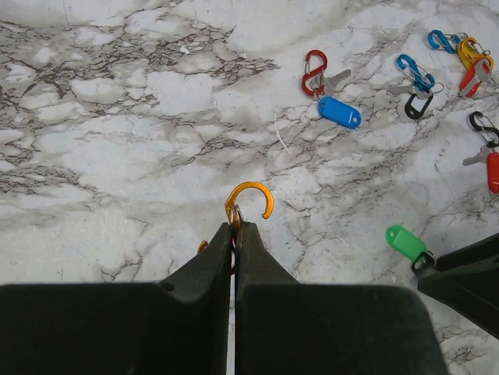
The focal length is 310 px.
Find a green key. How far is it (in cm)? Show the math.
Location: (401, 238)
Edge pixels: (387, 229), (420, 253)
Apparent size = √((420 − 387)² + (253 − 229)²) = 41 px
Actual size ≈ 4.2 cm
Depth = focal length × actual size / apparent size = 310 × 4.2 / 41 = 31.8 cm
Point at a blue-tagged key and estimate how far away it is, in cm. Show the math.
Location: (333, 109)
Edge pixels: (335, 122), (344, 103)
Apparent size = √((344 − 335)² + (122 − 103)²) = 21 px
Actual size ≈ 2.2 cm
Depth = focal length × actual size / apparent size = 310 × 2.2 / 21 = 32.5 cm
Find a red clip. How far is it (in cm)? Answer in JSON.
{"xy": [309, 74], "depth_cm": 30.1}
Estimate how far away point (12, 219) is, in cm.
21.8
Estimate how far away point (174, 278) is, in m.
0.081
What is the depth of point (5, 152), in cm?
22.5
